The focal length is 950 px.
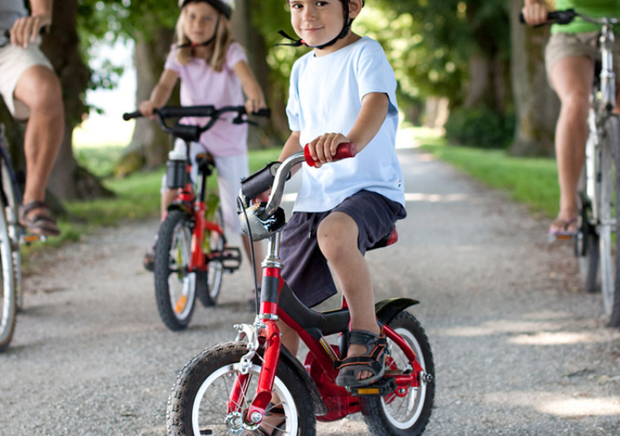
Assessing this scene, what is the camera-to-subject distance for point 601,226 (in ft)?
17.8

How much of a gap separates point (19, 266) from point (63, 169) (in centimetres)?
667

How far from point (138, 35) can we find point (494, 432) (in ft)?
47.0

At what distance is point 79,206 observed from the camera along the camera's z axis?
11.1m

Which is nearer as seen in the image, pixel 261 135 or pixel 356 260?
pixel 356 260

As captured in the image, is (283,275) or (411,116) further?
(411,116)

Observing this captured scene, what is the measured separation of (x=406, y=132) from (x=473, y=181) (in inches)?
1344

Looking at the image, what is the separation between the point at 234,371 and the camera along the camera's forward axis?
3.04m

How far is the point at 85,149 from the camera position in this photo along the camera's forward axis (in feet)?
109

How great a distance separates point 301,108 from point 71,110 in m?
8.99

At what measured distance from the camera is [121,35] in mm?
17966

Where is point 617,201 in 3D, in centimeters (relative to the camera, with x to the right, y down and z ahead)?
(167, -9, 518)

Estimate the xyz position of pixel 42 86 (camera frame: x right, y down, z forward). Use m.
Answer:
(-1.44, -0.71, 5.08)

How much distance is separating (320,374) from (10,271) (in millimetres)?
2355

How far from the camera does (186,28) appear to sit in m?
5.56

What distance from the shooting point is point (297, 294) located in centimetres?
332

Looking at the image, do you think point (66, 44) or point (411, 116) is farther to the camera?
point (411, 116)

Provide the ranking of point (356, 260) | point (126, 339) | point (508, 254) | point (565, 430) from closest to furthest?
1. point (356, 260)
2. point (565, 430)
3. point (126, 339)
4. point (508, 254)

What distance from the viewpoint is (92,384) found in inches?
169

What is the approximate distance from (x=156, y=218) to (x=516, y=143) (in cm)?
1161

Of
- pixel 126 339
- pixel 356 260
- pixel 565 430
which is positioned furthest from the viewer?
pixel 126 339

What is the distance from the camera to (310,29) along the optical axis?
3177 mm

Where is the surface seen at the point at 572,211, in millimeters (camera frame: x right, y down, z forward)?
(1595, -38, 5773)
